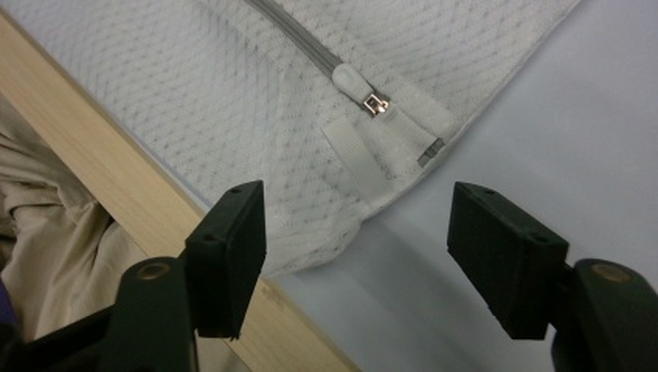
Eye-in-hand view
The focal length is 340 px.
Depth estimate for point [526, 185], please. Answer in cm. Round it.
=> Approximately 14 centimeters
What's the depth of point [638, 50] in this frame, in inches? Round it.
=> Approximately 5 inches
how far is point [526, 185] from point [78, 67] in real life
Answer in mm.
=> Approximately 231 millimeters
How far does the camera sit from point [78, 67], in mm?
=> Approximately 183 millimeters
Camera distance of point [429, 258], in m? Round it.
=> Approximately 0.14 meters
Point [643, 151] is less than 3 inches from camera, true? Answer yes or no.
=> No
